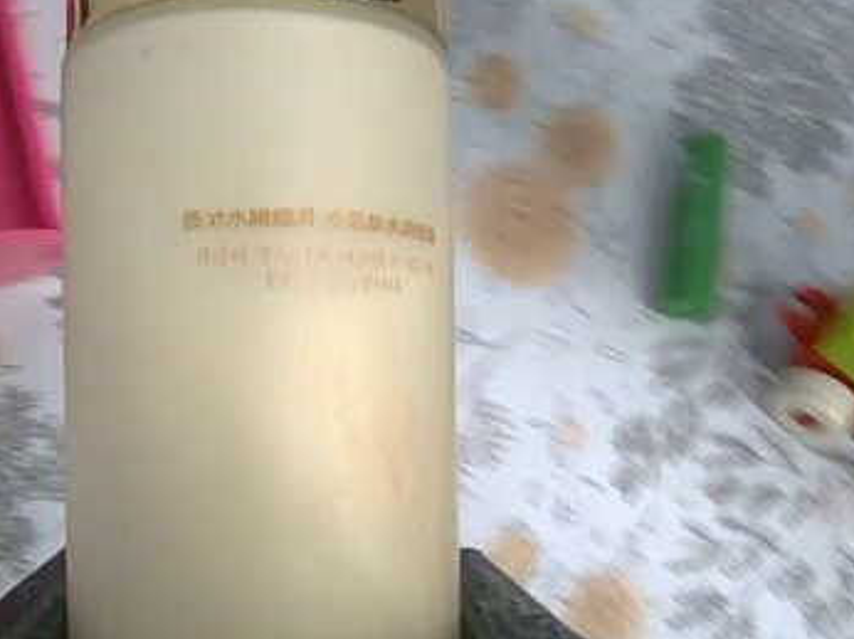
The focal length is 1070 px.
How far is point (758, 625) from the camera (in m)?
0.375
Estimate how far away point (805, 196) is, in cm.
41.1
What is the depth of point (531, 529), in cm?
36.4
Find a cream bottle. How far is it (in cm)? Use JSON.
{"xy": [252, 77], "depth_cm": 9.4}
